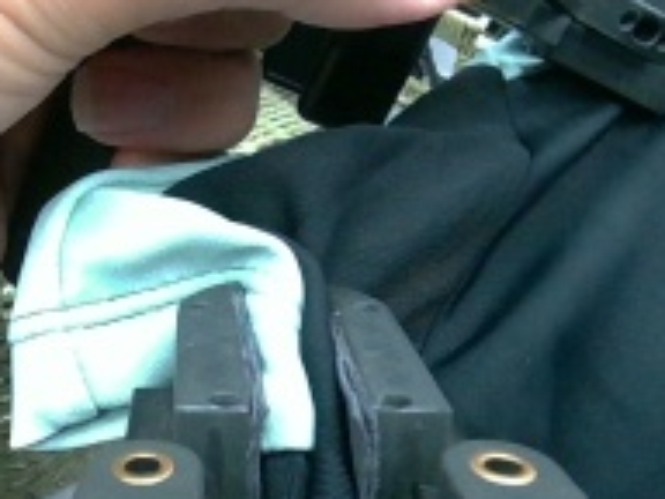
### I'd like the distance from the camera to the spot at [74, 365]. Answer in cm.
It's 9.6 centimetres away.

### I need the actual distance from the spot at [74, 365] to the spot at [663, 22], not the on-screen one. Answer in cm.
They're about 10.9 centimetres apart.

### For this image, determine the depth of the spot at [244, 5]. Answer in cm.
The depth is 9.7 centimetres.

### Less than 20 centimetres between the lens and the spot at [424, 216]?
Yep.

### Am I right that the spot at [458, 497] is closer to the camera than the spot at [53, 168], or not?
Yep.

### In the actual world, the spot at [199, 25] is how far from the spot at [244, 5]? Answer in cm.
About 2.5 centimetres, straight-line.

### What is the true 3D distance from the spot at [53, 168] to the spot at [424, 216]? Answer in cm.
That's roughly 7.0 centimetres.

